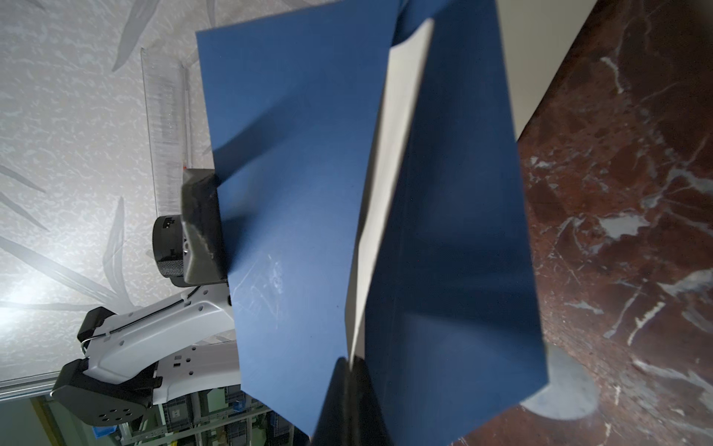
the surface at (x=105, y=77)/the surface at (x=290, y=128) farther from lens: surface at (x=105, y=77)
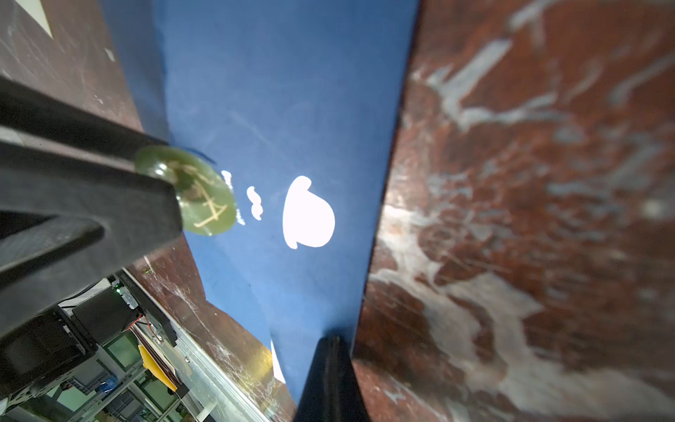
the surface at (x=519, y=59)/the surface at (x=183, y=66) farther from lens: surface at (x=183, y=66)
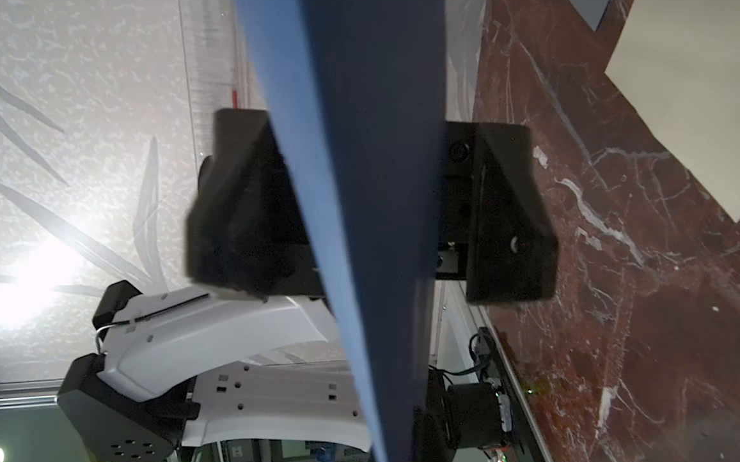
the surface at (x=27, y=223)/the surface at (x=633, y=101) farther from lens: surface at (x=27, y=223)
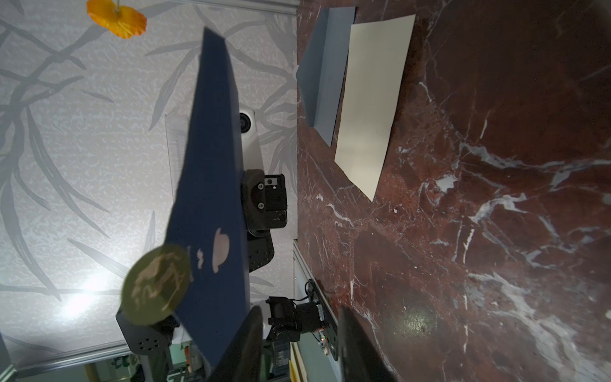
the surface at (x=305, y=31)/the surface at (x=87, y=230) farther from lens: surface at (x=87, y=230)
